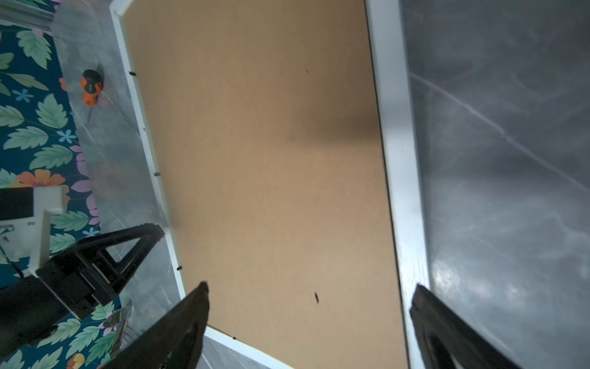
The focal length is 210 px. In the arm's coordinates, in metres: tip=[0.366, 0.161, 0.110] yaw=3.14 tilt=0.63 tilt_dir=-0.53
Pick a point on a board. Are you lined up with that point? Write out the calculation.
Board: pixel (271, 160)
Going straight down, the gripper lands at: (360, 231)
Gap right in the image ≈ -0.084 m
Gap up in the image ≈ 0.050 m
Image right, in the arm's axes = (cos(yaw), sin(yaw)) = (cos(3.14), sin(3.14)) = (-1.000, 0.002)
Image up, in the arm's axes = (-sin(yaw), cos(yaw)) = (-0.002, -1.000)
Move = gap right × image right + gap up × image up = -0.084 × (-1.000, 0.002) + 0.050 × (-0.002, -1.000) = (0.084, -0.050) m
Target = tip + move = (0.366, 0.161) + (0.084, -0.050) = (0.450, 0.111) m
Distance to move = √(0.084² + (-0.050)²) = 0.098 m
Lined up (within 0.02 m)? 0.098 ≥ 0.02, so no
